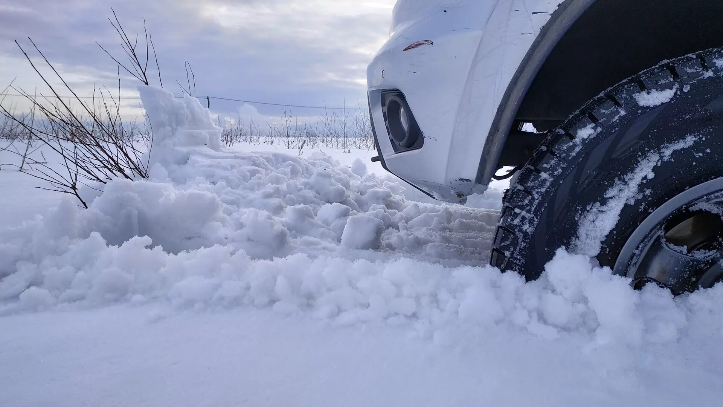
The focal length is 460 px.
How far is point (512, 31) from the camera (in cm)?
101.5
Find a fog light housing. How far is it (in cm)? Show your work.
Location: (401, 123)
Edge pixels: (389, 92), (411, 148)
Size in pixels = √((411 − 389)² + (148 − 92)²) = 60 px
Real size ≈ 17.0 cm
Distance = focal length × real size ÷ size in pixels = 460 × 17.0 ÷ 60 = 130.3 cm
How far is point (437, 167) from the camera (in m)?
1.198
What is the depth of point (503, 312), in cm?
98.1
